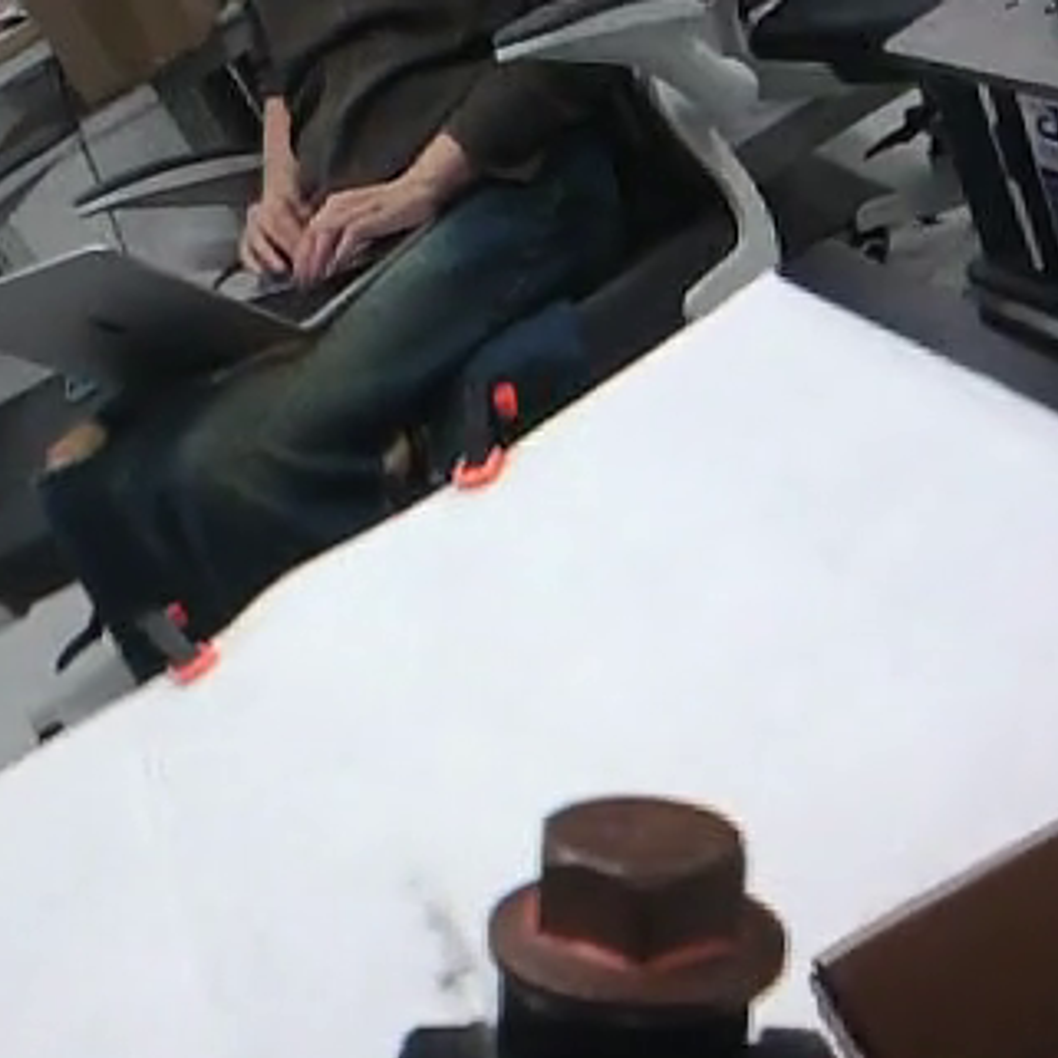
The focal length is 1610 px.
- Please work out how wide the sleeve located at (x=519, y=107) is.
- 0.09 meters.
